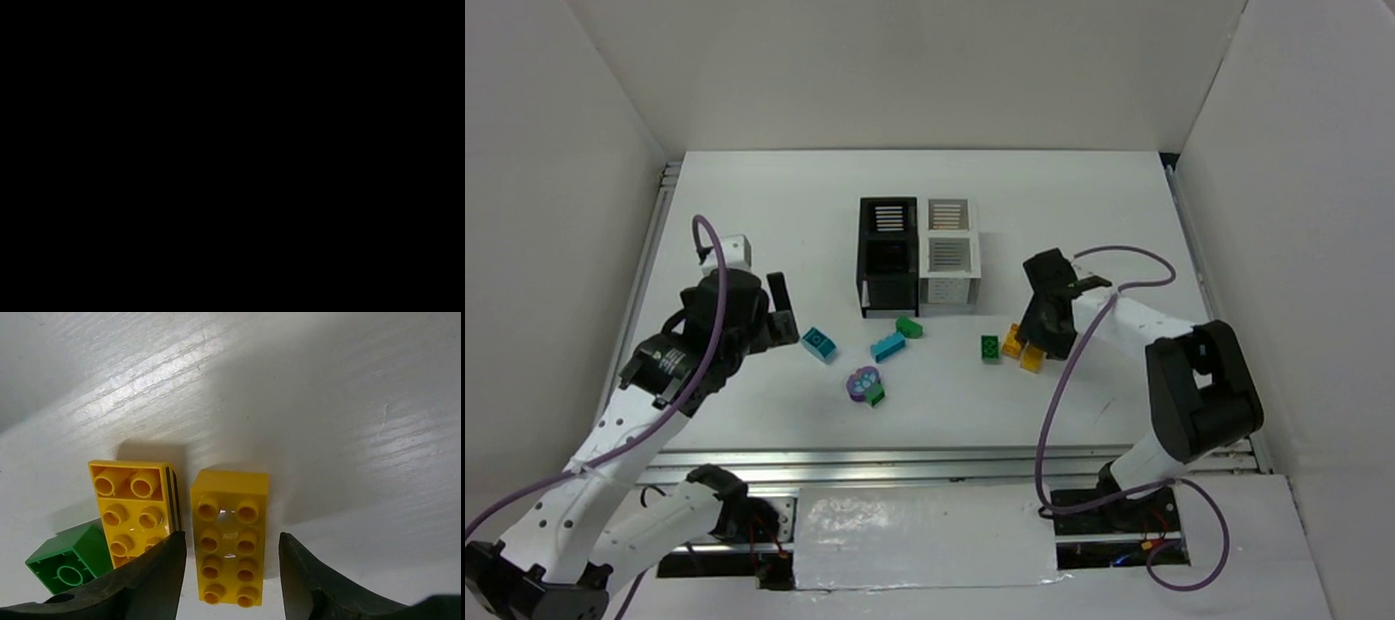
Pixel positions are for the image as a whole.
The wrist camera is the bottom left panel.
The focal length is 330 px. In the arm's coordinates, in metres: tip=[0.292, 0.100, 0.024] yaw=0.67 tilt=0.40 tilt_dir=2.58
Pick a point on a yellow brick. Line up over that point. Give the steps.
Yellow brick: at (229, 536)
Spot straight below the gripper: (231, 540)
Offset right in the picture ≈ 0.001 m
Offset up in the picture ≈ 0.007 m
Picture right, in the arm's axes = (cos(yaw), sin(yaw)) = (cos(0.67), sin(0.67)) = (0.784, 0.621)
Picture up, in the arm's axes = (-sin(yaw), cos(yaw)) = (-0.621, 0.784)
Move = offset right × picture right + offset up × picture up = 0.001 × (0.784, 0.621) + 0.007 × (-0.621, 0.784) = (-0.004, 0.006) m
New position = tip + move = (0.292, 0.100) + (-0.004, 0.006) = (0.288, 0.106) m
Length of the move = √((-0.004)² + 0.006²) = 0.007 m
Lined up to begin with (within 0.02 m)? 0.007 < 0.02, so yes
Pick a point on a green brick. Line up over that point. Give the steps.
Green brick: at (68, 560)
Spot straight below the gripper: (231, 540)
Offset right in the picture ≈ -0.081 m
Offset up in the picture ≈ -0.016 m
Picture right, in the arm's axes = (cos(yaw), sin(yaw)) = (cos(0.67), sin(0.67)) = (0.784, 0.621)
Picture up, in the arm's axes = (-sin(yaw), cos(yaw)) = (-0.621, 0.784)
Move = offset right × picture right + offset up × picture up = -0.081 × (0.784, 0.621) + (-0.016) × (-0.621, 0.784) = (-0.054, -0.063) m
New position = tip + move = (0.292, 0.100) + (-0.054, -0.063) = (0.238, 0.037) m
Length of the move = √((-0.054)² + (-0.063)²) = 0.083 m
Lined up to begin with (within 0.02 m)? 0.083 ≥ 0.02, so no
